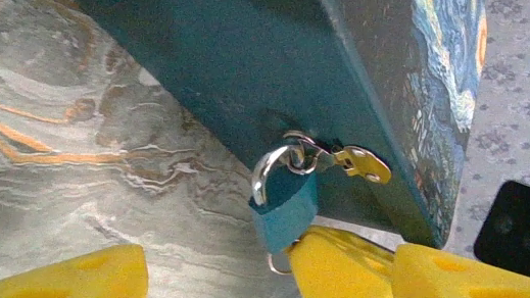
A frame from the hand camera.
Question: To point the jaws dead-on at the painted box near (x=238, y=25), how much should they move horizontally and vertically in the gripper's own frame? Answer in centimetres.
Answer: 0.7cm left, 5.2cm up.

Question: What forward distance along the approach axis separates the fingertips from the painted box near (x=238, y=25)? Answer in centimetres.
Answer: 1.7cm.

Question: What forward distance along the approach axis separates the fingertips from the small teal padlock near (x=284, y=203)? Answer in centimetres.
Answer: 3.0cm.

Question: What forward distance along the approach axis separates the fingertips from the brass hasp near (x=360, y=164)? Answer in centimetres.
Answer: 3.0cm.

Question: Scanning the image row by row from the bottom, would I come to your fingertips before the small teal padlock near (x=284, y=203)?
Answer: Yes.

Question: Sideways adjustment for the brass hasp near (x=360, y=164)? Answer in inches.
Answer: 1.0in right.

